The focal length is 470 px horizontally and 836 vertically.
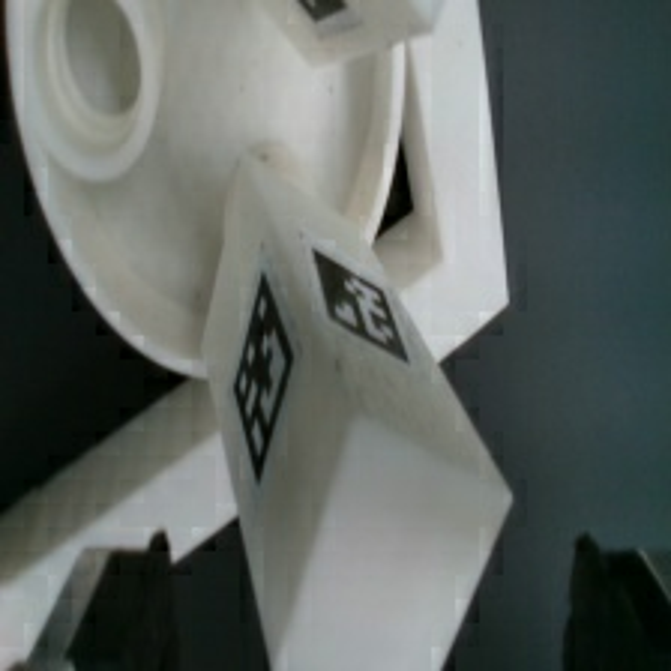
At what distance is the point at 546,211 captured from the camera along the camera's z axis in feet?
0.62

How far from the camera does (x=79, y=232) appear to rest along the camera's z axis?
0.437 ft

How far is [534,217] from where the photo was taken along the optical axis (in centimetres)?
19.0

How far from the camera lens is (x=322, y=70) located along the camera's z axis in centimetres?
15.3

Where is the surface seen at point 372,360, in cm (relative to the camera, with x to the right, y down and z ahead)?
(0.7, 0.3, 9.4)

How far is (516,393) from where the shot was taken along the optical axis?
0.21 m

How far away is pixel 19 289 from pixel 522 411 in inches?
7.84

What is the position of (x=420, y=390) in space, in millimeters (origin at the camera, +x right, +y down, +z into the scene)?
(17, 7, 97)

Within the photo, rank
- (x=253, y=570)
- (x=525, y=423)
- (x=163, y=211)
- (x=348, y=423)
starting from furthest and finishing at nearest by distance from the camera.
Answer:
(x=525, y=423) → (x=163, y=211) → (x=253, y=570) → (x=348, y=423)

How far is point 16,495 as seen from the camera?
17.4 cm

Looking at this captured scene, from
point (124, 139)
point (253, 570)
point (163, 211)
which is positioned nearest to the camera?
point (253, 570)

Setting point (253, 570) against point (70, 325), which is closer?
point (253, 570)

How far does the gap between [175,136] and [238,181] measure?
0.114 ft

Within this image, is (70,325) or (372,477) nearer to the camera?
(372,477)

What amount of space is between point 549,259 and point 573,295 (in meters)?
0.02

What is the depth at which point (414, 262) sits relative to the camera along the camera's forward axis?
0.528 ft

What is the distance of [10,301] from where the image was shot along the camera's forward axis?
15.7 cm

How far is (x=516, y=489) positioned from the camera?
0.742 feet

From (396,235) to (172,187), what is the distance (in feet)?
0.26

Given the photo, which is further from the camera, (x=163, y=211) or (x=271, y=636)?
(x=163, y=211)

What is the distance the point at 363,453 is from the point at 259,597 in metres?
0.03

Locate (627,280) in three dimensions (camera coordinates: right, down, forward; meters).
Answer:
(0.125, -0.012, 0.208)

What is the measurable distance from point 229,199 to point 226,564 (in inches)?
3.71
